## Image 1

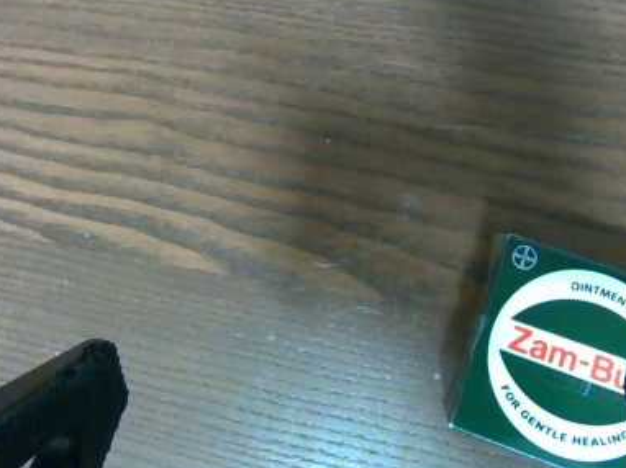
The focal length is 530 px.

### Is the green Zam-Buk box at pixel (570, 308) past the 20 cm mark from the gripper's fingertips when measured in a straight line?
No

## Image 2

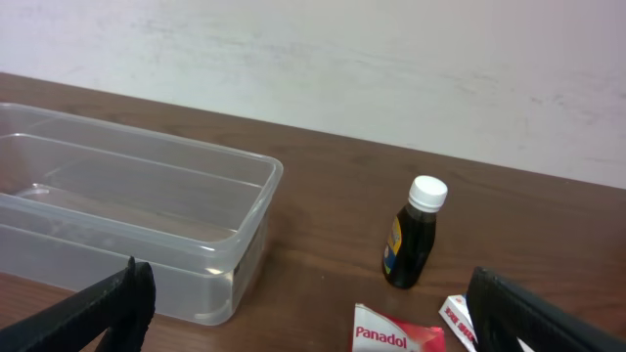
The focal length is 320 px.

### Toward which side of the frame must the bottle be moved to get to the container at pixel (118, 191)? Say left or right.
left

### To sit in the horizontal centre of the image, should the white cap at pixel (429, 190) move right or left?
left

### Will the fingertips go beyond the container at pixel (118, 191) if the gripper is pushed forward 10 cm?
No

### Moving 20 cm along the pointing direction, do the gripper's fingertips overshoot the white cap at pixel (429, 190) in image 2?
Yes

